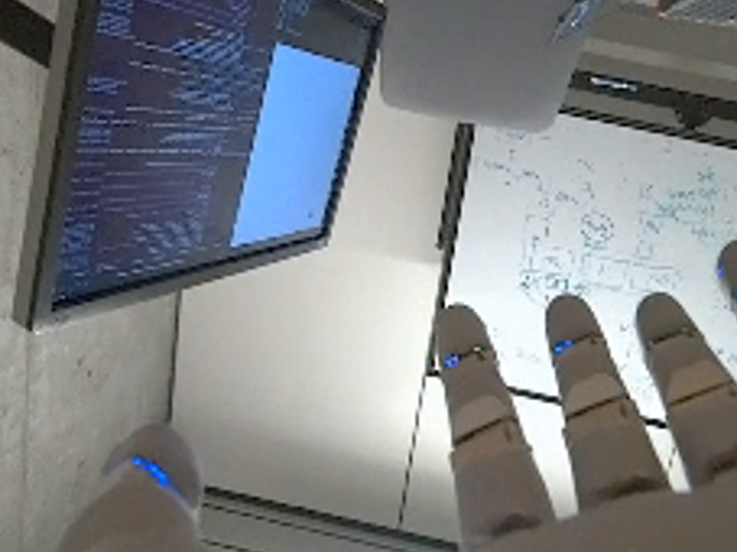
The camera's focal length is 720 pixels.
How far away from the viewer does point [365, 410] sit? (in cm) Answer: Somewhere near 253.6 cm.
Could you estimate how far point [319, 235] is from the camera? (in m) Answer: I'd estimate 1.221 m.
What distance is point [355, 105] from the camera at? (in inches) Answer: It's roughly 46.1 in from the lens.
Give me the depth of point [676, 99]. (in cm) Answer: 184.9 cm, roughly.
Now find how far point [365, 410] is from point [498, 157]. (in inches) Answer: Estimated: 38.6 in.
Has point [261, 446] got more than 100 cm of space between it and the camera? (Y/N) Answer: Y.
